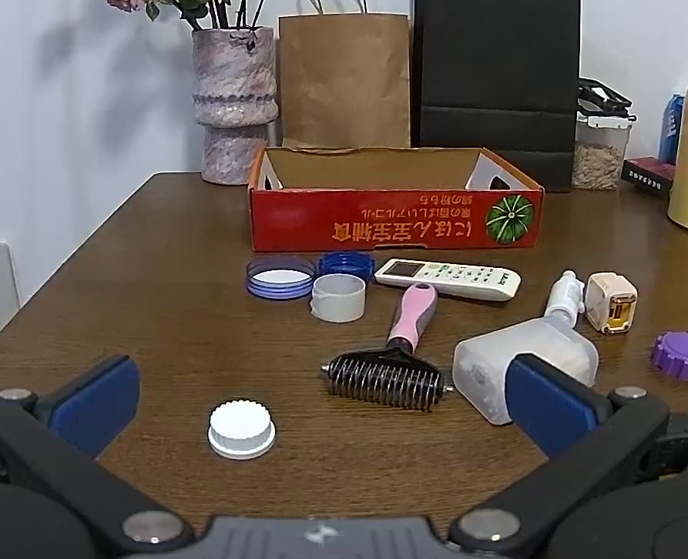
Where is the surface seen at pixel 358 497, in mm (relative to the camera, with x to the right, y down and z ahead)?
(9, 120, 300)

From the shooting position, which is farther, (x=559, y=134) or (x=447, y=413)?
(x=559, y=134)

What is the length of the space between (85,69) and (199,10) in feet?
0.913

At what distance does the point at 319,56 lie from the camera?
0.831 meters

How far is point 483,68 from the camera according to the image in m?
0.789

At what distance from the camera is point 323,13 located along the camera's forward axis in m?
0.849

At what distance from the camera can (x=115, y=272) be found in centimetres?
55.6

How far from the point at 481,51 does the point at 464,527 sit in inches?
32.51

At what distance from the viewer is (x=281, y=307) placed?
49.9cm

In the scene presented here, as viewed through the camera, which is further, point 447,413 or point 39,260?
point 39,260

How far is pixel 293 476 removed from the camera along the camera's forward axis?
314 millimetres

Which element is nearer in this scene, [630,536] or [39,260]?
[630,536]

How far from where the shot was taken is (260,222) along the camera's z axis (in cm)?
59.6

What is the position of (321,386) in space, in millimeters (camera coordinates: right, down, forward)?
(-15, 75, 395)

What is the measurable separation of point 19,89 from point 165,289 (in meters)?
0.647

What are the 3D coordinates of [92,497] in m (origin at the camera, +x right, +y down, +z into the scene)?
(-0.032, 0.029, 0.066)

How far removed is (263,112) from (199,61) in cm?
12.2

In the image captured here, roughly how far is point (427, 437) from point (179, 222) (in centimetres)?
46.0

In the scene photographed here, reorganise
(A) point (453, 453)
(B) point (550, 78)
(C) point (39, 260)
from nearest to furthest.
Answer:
1. (A) point (453, 453)
2. (B) point (550, 78)
3. (C) point (39, 260)

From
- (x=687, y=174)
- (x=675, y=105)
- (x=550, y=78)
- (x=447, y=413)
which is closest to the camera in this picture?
(x=447, y=413)

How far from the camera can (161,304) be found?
19.67 inches

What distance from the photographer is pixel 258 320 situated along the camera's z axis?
0.480 metres

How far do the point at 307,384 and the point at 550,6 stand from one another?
682 mm
